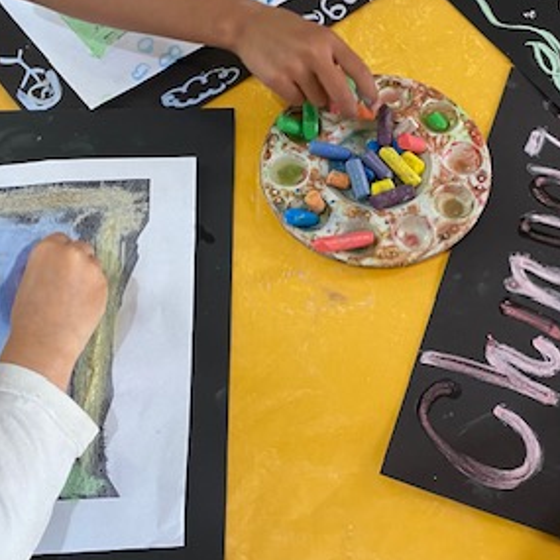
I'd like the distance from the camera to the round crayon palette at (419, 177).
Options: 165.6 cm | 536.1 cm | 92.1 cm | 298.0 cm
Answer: 92.1 cm
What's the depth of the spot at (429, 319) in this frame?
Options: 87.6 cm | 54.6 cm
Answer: 87.6 cm
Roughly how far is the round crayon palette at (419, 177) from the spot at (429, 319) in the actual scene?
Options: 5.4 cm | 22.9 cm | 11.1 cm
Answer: 11.1 cm
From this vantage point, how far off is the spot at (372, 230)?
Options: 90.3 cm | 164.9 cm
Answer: 90.3 cm
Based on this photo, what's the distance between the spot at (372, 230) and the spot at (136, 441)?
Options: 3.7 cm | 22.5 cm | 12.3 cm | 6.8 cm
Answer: 22.5 cm
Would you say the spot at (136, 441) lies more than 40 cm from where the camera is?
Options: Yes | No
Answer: Yes
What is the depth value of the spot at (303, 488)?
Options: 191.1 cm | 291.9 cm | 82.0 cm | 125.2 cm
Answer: 82.0 cm
